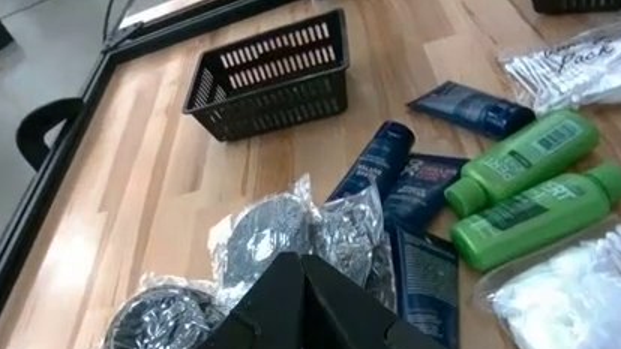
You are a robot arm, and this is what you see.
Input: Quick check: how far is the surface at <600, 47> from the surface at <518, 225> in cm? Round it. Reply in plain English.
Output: A straight line from the surface at <600, 47> to the surface at <518, 225> would be 18 centimeters long.
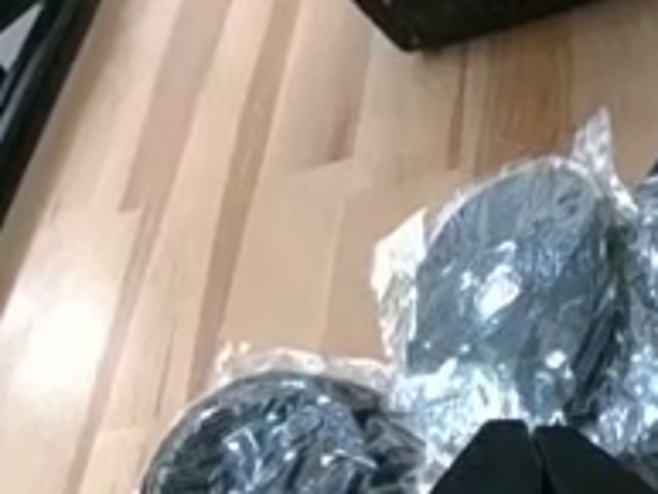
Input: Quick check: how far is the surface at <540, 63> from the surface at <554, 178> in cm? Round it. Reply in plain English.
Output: A straight line from the surface at <540, 63> to the surface at <554, 178> would be 10 centimeters long.
